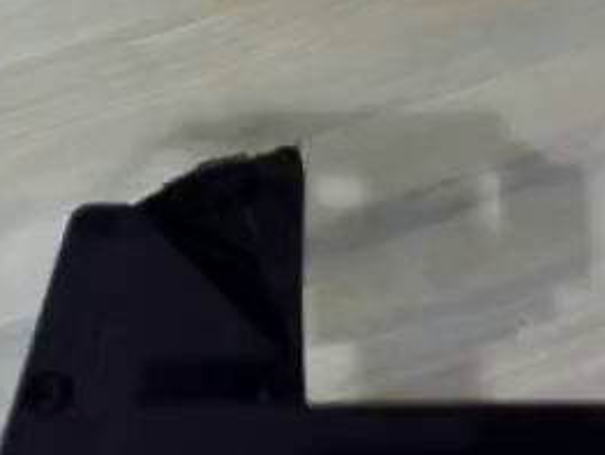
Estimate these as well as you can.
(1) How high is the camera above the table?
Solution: around 474 mm
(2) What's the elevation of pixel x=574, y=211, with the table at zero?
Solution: around 0 mm
